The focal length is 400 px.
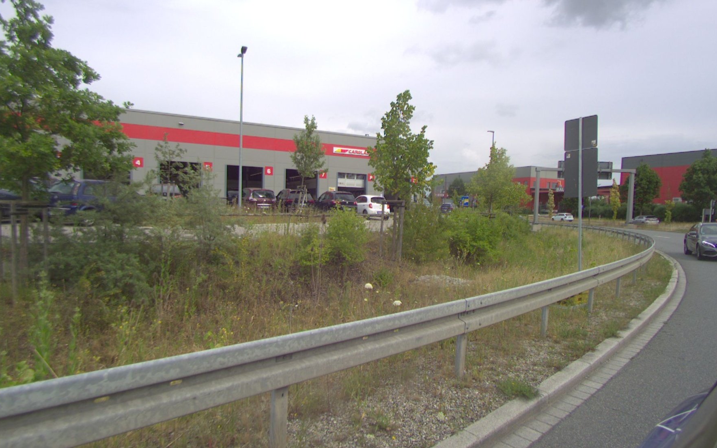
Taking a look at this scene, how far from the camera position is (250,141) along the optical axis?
110 feet

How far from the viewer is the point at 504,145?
21078 mm

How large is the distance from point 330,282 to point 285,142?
25.7 m

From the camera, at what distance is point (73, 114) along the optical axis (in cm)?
778

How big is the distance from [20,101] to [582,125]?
10.2 meters

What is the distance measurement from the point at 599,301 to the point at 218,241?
25.3 feet

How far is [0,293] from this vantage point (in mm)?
6103

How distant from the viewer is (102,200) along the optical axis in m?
7.45

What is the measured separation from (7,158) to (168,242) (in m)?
3.26

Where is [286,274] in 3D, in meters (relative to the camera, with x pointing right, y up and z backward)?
(-1.82, -1.23, -10.06)

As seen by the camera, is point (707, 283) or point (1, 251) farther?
point (707, 283)

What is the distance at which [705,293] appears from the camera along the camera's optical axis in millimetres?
8770

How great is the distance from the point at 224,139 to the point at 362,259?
2406cm

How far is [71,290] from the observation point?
7431mm

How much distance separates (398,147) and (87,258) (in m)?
8.88

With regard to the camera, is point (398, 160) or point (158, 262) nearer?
point (158, 262)

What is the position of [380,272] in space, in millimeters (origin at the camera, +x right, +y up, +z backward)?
(629, -1360, -11752)

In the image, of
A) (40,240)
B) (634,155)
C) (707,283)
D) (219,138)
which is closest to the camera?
(40,240)

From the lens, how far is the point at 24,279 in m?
7.41

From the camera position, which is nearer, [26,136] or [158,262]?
[26,136]

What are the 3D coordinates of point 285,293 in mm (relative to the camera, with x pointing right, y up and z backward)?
(-1847, -1688, -10128)

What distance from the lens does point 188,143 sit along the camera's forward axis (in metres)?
31.3

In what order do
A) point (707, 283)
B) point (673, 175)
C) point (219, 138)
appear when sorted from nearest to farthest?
point (707, 283) → point (219, 138) → point (673, 175)
